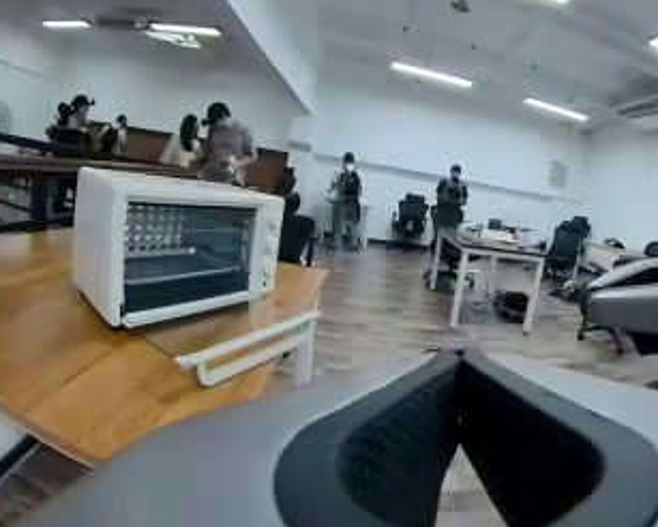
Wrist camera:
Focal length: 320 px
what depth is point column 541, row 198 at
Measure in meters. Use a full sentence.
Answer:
Point column 541, row 198 lies at roughly 5.102 m from the camera.
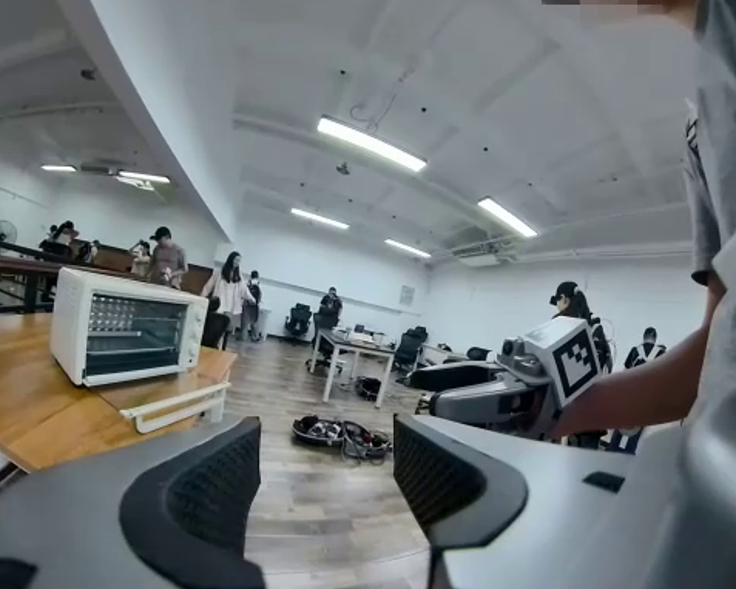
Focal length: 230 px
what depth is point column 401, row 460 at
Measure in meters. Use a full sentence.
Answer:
Point column 401, row 460 lies at roughly 0.101 m from the camera.
